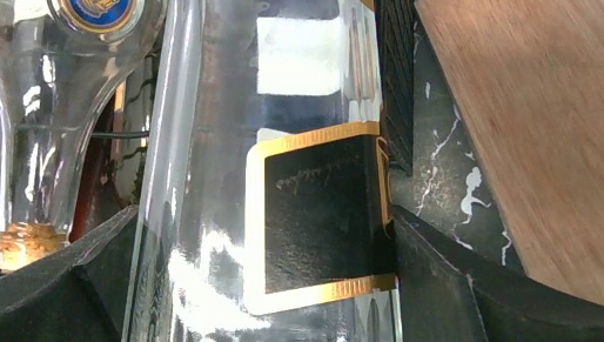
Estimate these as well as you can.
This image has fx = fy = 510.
The camera sees the surface at column 532, row 283 at a depth of 4 inches.
Of the surface at column 339, row 162 and the surface at column 33, row 27, the one sitting further away is the surface at column 33, row 27.
The Euclidean distance from the surface at column 339, row 162 to the surface at column 7, row 44 measures 6 inches.
The camera is separated from the surface at column 281, row 256 by 5 inches.
Depth comparison of the surface at column 489, row 171 and the surface at column 6, row 78: the farther is the surface at column 489, row 171.
Straight-line distance, the surface at column 33, row 27 to the surface at column 489, row 171: 10 inches.
Taking depth into account, the surface at column 6, row 78 and the surface at column 532, row 283 are 8 inches apart.
The surface at column 7, row 44 lies at roughly 7 inches from the camera.
